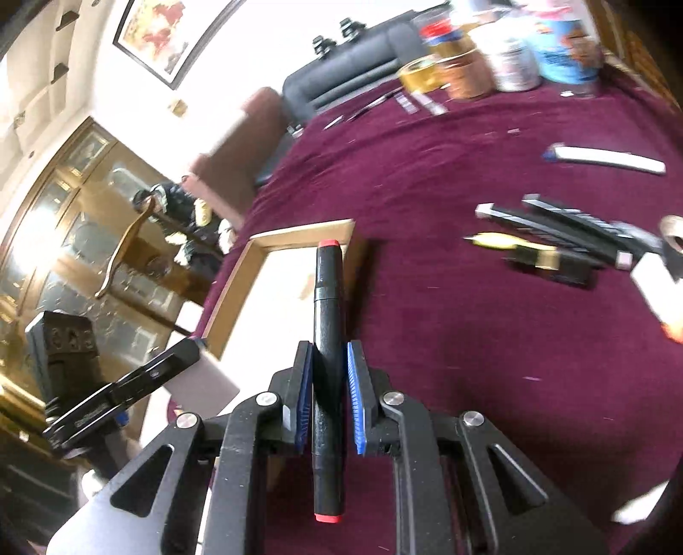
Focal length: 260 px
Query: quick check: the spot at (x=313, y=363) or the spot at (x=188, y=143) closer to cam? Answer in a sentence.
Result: The spot at (x=313, y=363) is nearer the lens.
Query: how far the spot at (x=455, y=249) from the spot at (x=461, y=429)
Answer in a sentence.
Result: They're about 18.5 centimetres apart.
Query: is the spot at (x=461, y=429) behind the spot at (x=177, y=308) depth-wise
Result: Nope.
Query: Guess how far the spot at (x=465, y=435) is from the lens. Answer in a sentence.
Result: It's about 6.0 centimetres away.
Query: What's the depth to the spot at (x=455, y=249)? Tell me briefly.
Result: Close to 21.6 centimetres.
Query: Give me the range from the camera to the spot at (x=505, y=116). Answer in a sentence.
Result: The camera is 23.7 centimetres from the spot at (x=505, y=116).
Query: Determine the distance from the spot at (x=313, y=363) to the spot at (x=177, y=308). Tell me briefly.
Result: Straight line: 313.1 centimetres.
